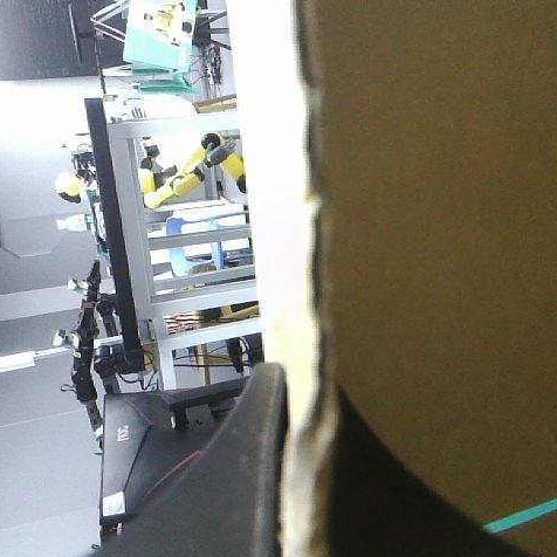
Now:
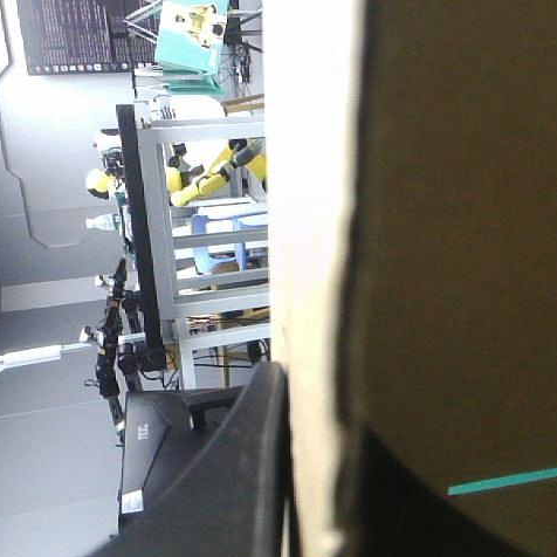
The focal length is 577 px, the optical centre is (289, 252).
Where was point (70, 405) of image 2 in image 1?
[47, 416]
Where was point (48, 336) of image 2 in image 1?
[21, 345]
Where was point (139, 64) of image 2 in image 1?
[108, 65]
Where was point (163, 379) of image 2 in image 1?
[142, 382]
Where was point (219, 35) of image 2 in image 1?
[188, 33]
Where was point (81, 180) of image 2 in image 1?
[51, 185]
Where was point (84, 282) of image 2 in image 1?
[57, 291]
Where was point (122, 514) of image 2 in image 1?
[104, 518]
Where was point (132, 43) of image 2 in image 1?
[100, 43]
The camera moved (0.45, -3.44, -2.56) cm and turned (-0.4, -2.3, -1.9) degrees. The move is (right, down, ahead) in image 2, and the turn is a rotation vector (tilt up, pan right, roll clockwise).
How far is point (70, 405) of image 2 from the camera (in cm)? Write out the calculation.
In image 1: (47, 416)
Lens distortion: small
Without the rotation = (47, 416) rotated by (0.4, 2.3, 1.9) degrees = (69, 401)
Shift in y = 401 - 405 = -4 px, too small to triangulate
Depth by eye ~ 404.4 cm
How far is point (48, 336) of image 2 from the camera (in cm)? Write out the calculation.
In image 1: (21, 345)
Lens distortion: small
Without the rotation = (21, 345) rotated by (0.4, 2.3, 1.9) degrees = (46, 331)
Shift in y = 331 - 336 = -5 px, too small to triangulate
Depth by eye ~ 533.6 cm
